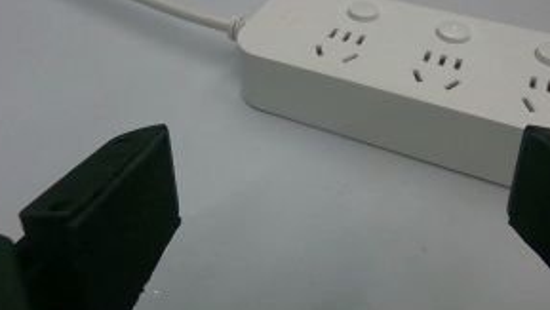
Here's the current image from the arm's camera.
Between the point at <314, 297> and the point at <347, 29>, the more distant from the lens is the point at <347, 29>.
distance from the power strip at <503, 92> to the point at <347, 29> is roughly 0.072 m
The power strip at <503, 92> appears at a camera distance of 0.151 m.
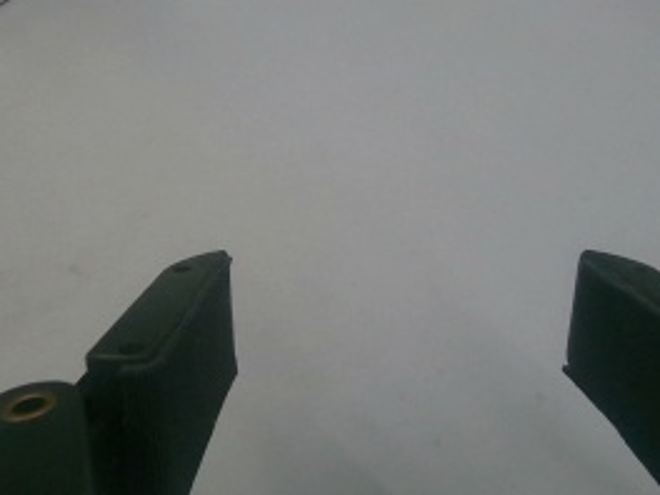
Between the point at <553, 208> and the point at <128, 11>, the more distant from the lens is the point at <128, 11>.
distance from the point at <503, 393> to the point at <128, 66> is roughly 0.218 m
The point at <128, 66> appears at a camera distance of 0.257 m.
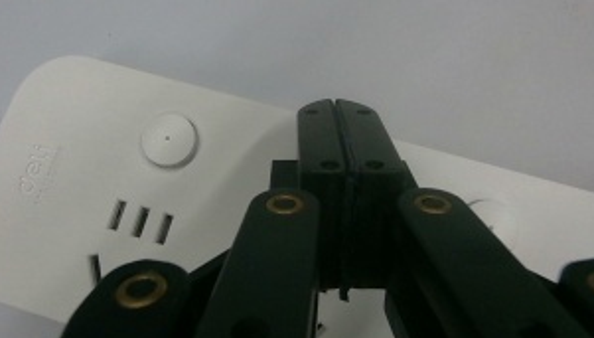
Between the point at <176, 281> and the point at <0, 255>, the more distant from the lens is the point at <0, 255>.
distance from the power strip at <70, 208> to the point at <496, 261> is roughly 0.100 m
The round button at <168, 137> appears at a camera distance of 0.112 m.
